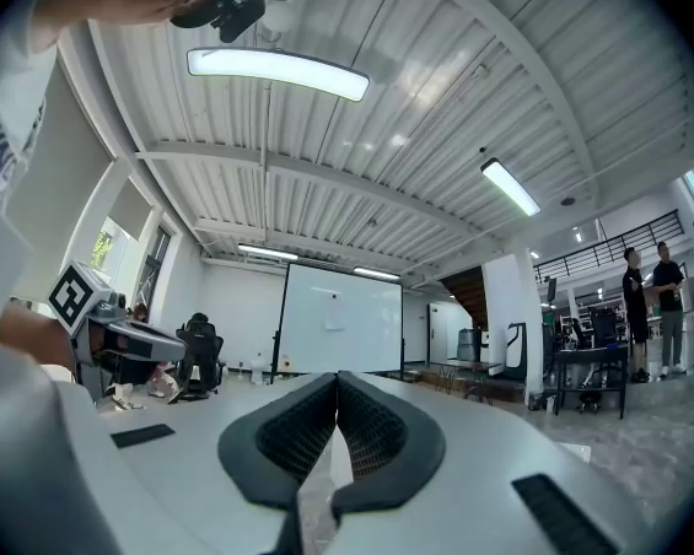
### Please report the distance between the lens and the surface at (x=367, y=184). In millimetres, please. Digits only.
2051

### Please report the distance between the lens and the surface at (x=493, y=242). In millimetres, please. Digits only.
2930

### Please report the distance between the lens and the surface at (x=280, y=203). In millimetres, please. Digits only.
2538

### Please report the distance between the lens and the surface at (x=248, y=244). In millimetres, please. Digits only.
3224

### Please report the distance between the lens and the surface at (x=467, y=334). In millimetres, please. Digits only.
4363

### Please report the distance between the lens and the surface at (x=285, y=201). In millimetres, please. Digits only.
2505

